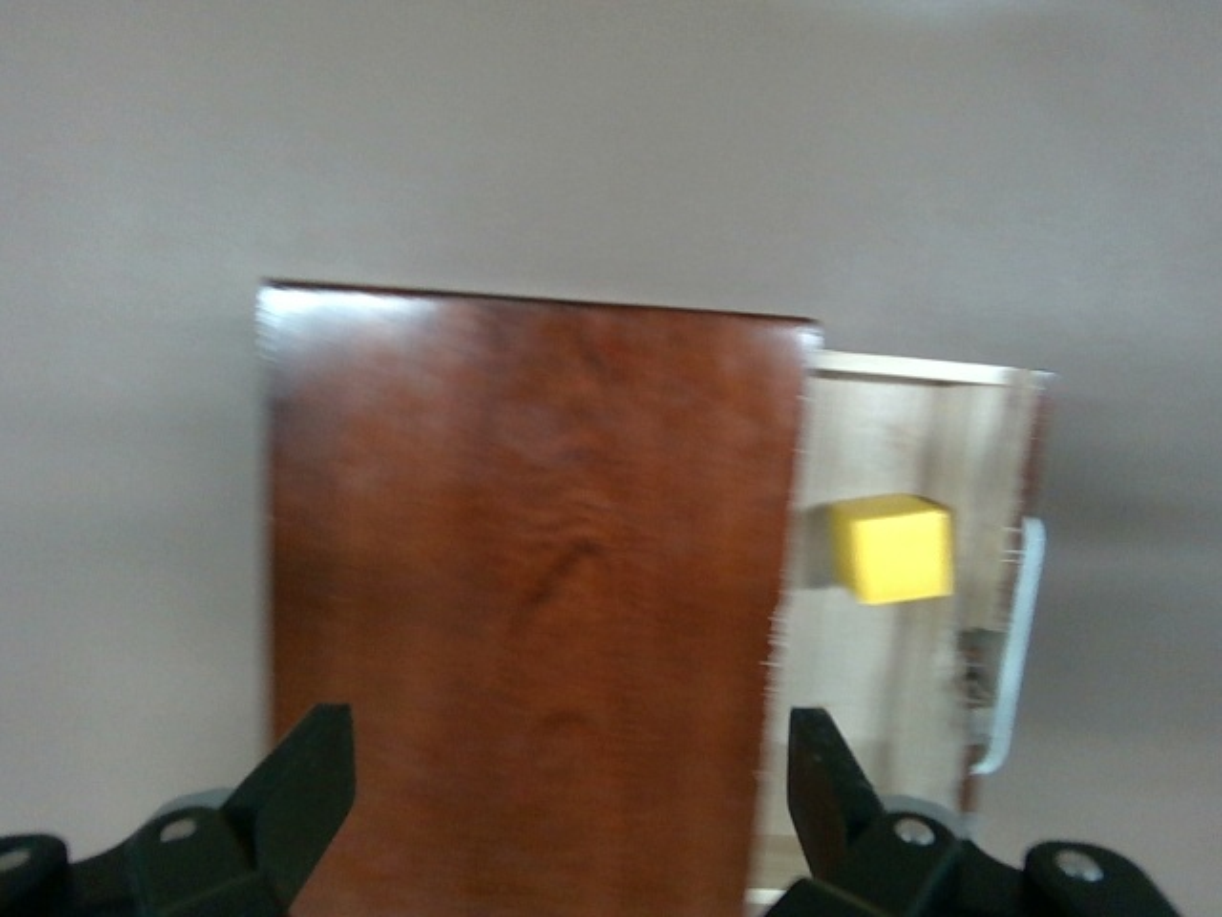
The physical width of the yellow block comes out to 63 mm.
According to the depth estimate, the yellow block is 402 mm from the camera.
